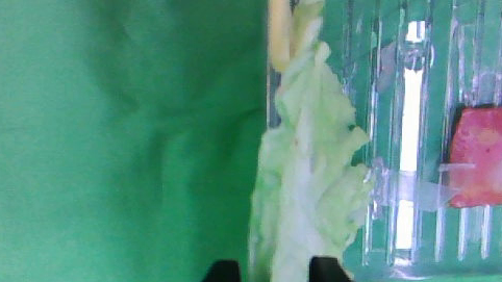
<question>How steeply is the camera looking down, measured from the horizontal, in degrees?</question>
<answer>78</answer>
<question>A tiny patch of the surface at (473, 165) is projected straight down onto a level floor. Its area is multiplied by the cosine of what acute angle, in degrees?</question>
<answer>9</answer>
